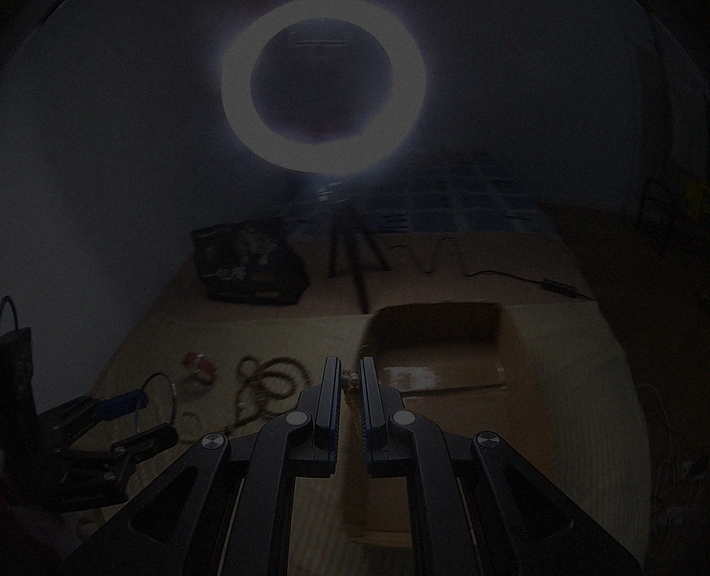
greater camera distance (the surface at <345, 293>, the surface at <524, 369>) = The surface at <345, 293>
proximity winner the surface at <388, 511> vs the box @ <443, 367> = The surface at <388, 511>
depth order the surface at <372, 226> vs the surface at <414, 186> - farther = The surface at <414, 186>
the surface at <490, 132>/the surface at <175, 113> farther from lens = The surface at <490, 132>
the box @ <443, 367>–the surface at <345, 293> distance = 22.4 cm
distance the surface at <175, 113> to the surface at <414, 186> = 83.5 cm
